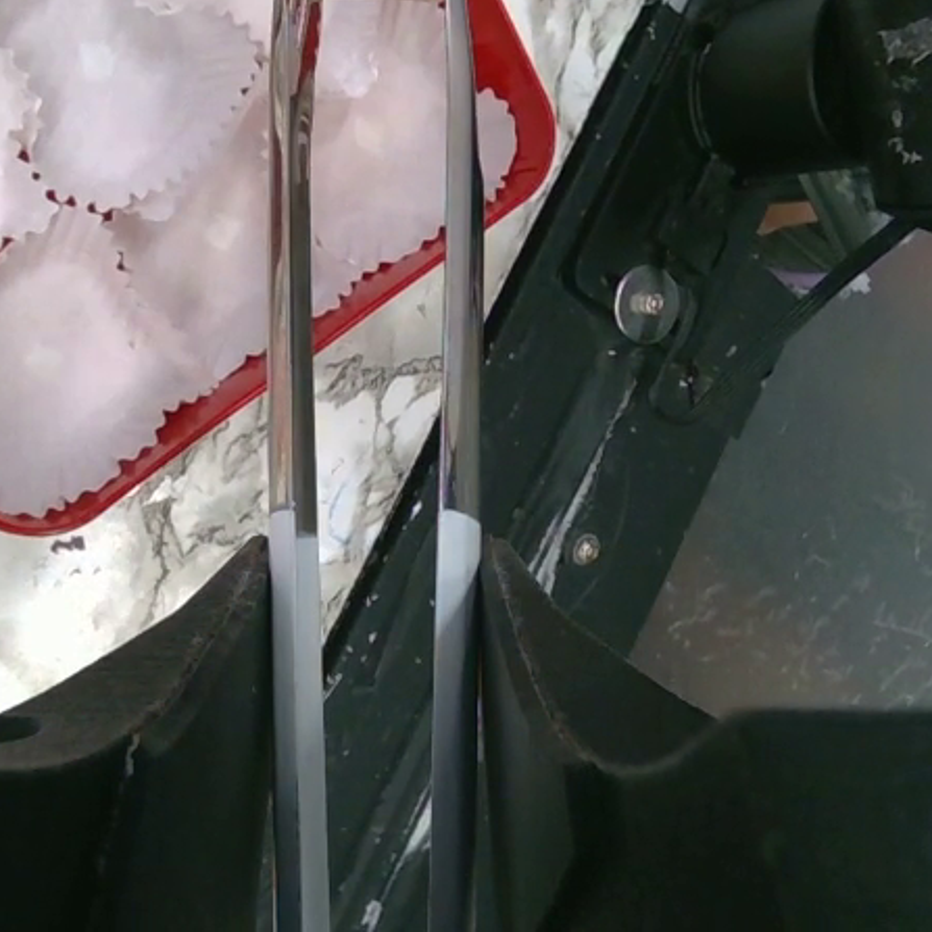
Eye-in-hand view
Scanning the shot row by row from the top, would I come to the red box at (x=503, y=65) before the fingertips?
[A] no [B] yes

B

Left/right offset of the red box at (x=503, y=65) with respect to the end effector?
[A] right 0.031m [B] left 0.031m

A

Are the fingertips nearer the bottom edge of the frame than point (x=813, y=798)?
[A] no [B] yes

A

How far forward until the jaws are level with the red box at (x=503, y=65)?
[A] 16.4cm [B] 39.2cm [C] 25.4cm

A

